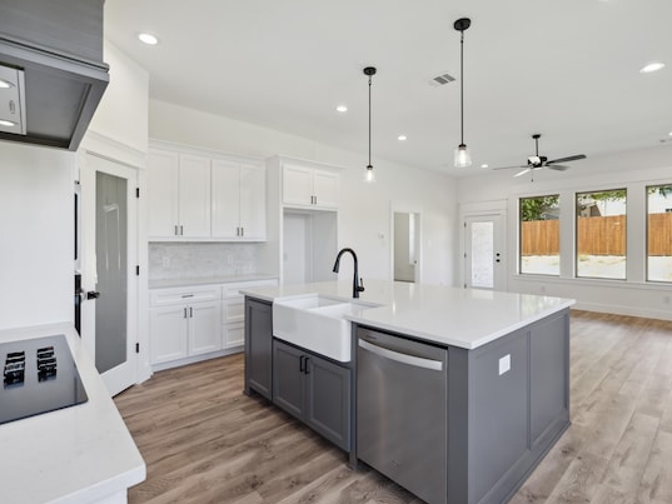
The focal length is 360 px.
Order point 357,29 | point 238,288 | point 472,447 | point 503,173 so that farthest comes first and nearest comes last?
point 503,173
point 238,288
point 357,29
point 472,447

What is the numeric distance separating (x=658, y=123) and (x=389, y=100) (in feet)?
12.5

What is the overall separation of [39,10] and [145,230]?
119 inches

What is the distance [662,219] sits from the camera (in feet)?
18.8

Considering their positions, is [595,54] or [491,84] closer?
[595,54]

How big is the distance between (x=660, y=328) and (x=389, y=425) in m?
5.68

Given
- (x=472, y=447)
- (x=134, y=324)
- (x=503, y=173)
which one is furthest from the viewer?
(x=503, y=173)

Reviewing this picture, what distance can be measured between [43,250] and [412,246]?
22.3 feet

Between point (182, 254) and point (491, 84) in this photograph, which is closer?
point (491, 84)

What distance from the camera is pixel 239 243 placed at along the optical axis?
4856mm

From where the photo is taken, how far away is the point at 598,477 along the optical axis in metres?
1.91

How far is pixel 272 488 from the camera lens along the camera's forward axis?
1.93 meters

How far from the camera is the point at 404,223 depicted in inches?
323

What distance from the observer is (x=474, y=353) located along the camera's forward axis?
1.50 m

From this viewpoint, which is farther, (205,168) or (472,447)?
(205,168)

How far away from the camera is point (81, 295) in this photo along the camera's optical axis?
2.78 m

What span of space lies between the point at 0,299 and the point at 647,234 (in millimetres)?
8135

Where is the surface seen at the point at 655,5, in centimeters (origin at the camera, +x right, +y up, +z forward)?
(222, 171, 235)

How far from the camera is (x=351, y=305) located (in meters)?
2.58

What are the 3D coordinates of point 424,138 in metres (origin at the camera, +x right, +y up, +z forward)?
(1.40, 1.78, 5.49)

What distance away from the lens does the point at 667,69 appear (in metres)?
3.19

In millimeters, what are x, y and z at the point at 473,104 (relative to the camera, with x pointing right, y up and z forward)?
(1630, 1738, 4113)

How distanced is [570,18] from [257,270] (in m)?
4.18
